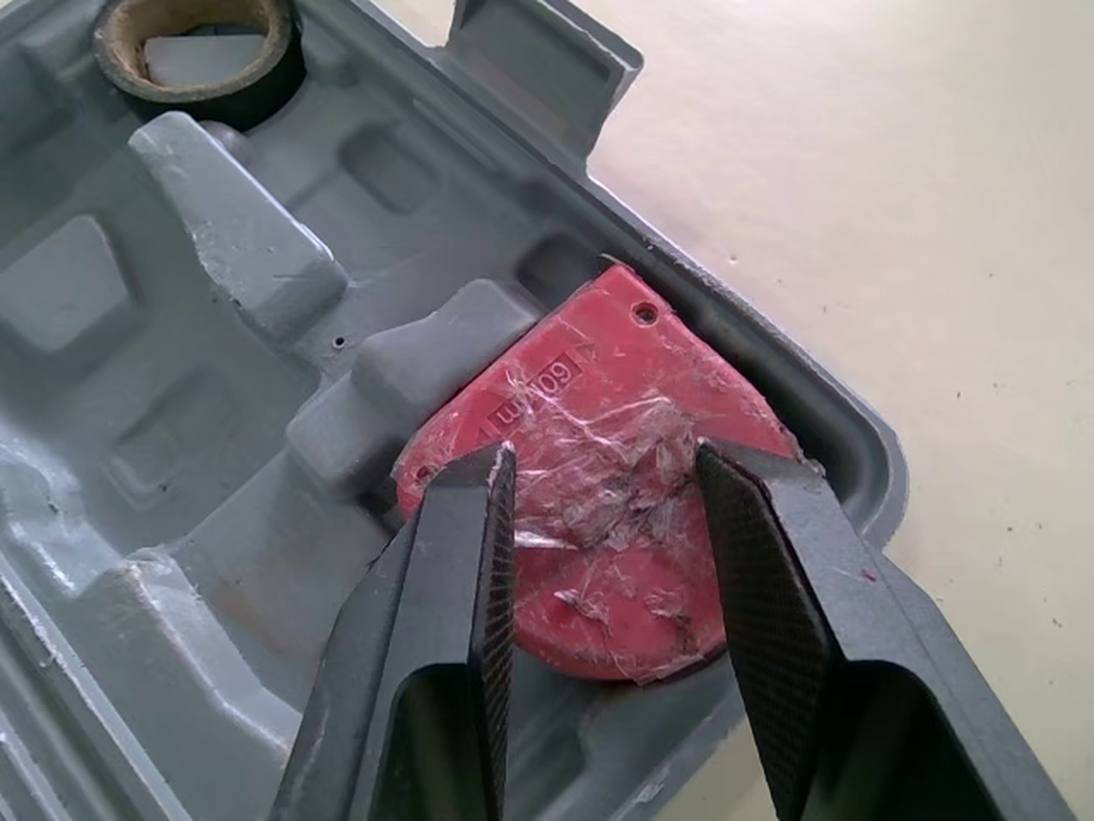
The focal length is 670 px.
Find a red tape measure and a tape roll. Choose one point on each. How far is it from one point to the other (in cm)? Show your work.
Red tape measure: pixel (616, 375), depth ≈ 10.9 cm
Tape roll: pixel (187, 45), depth ≈ 14.9 cm
Gap in the image plane ≈ 12.0 cm
Depth gap = 14.9 - 10.9 = 4.0 cm
Distance = √(gap in the image plane² + depth gap²) = √(12.0² + 4.0²) = 12.6 cm
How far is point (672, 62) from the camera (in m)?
0.15
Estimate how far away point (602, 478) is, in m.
0.10
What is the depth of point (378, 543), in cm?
11.8
